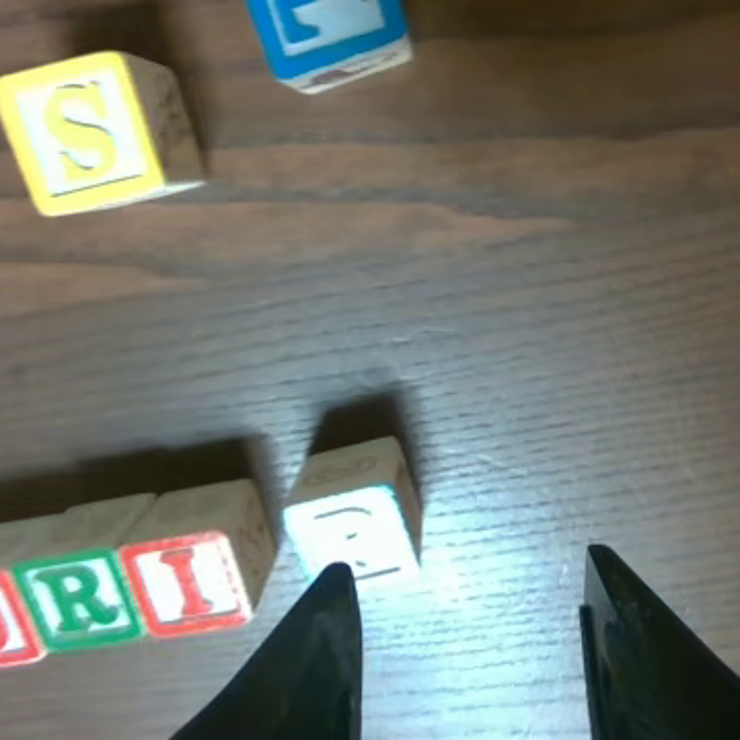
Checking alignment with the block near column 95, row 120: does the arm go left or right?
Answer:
left
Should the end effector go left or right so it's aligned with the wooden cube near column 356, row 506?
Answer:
left
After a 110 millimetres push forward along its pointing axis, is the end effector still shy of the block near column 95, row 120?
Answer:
no
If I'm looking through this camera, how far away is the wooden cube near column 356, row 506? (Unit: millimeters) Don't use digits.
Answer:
one hundred seventy-three millimetres
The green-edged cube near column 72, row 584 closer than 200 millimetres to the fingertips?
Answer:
yes
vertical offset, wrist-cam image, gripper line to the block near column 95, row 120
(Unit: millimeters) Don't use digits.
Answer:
up by sixty millimetres
